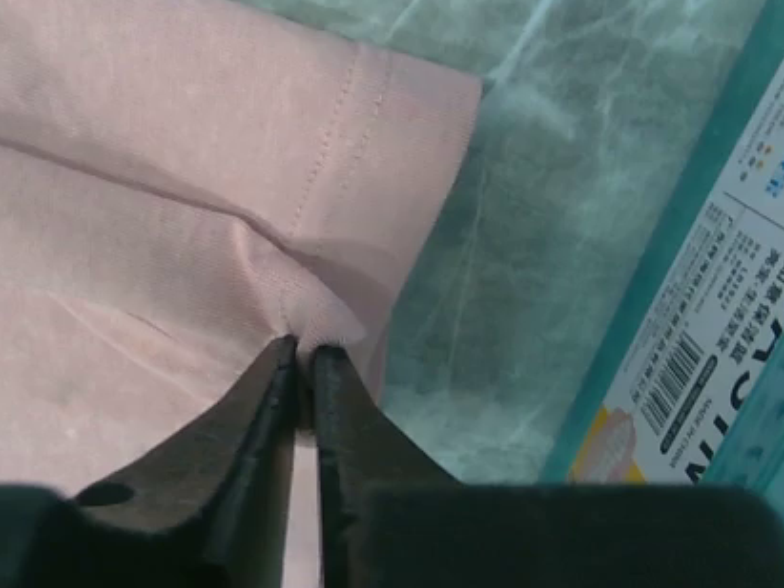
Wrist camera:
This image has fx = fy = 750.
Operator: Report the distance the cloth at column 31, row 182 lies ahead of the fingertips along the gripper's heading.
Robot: About 2.8 cm
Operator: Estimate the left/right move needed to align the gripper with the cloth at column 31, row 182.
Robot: Left: 5.6 cm
